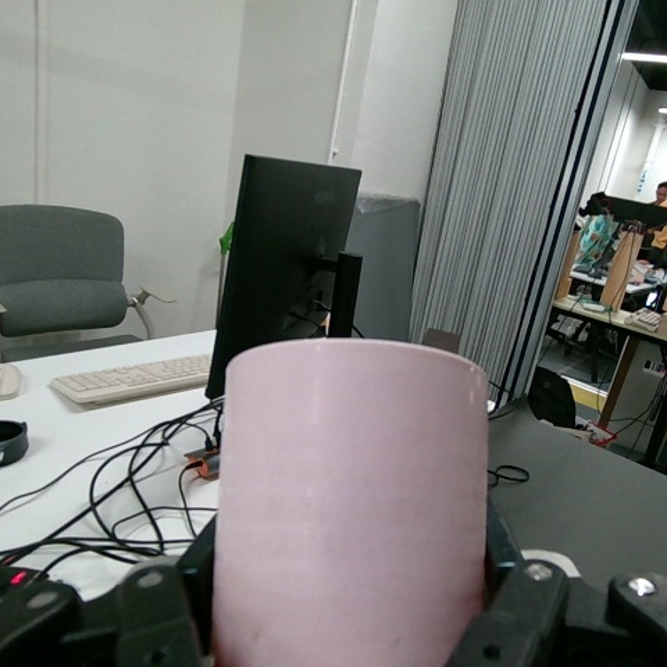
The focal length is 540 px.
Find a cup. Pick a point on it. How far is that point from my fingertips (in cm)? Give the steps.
Where the fingertips would meet: pixel (362, 542), depth ≈ 16.4 cm
Cup: pixel (353, 493), depth ≈ 10.6 cm
Forward = object depth − fingertip depth = 10.6 − 16.4 = -5.8 cm
Right of the fingertips ≈ 0.2 cm
Down from the fingertips ≈ -3.2 cm
Total distance = √(forward² + right² + down²) = √((-5.8)² + 0.2² + (-3.2)²) = 6.6 cm
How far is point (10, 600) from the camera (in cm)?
10.2
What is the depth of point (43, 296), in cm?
184.7
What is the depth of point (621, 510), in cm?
92.1
